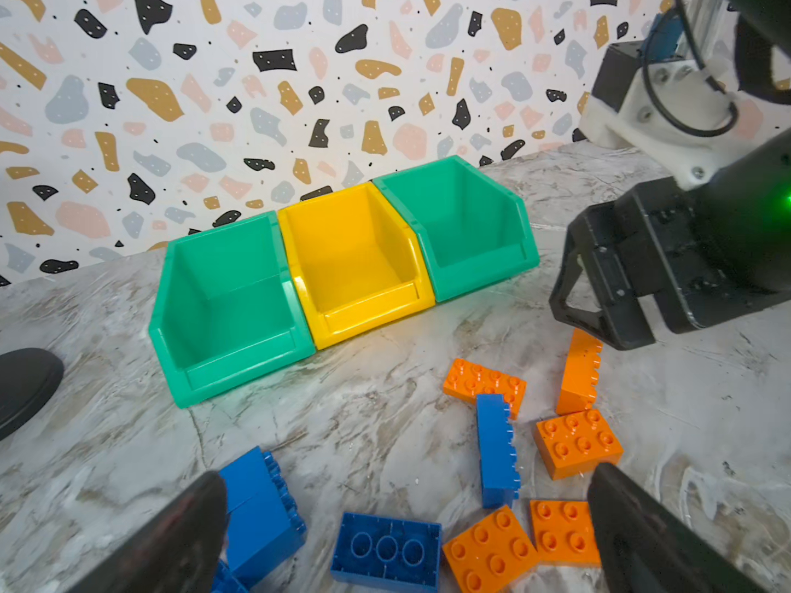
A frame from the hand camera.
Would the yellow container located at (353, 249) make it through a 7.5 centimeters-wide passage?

no

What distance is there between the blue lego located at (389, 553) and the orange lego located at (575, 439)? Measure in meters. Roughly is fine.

about 0.14 meters

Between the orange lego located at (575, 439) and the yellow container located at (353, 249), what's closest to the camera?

the orange lego

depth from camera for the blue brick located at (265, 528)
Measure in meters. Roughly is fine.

about 0.22 meters

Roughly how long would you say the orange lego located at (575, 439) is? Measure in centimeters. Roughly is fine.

about 5 centimeters

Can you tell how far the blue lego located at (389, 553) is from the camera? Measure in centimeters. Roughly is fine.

about 22 centimeters

